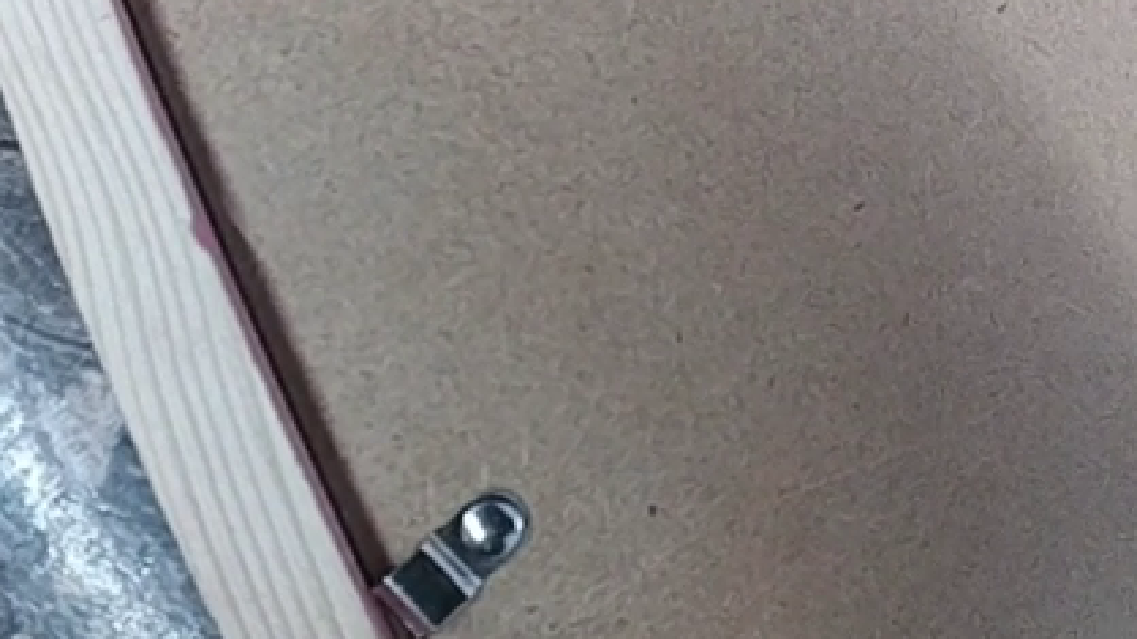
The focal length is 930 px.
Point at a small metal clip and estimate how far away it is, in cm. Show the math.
Location: (485, 539)
Edge pixels: (401, 614), (520, 502)
Span in the image = sqrt((520 - 401)^2 + (614 - 502)^2) = 163 px
True span: about 1.8 cm
Depth = focal length * true span / span in the image = 930 * 1.8 / 163 = 10.3 cm
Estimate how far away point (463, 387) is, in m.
0.102
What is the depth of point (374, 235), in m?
0.101
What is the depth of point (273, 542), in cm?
9.9
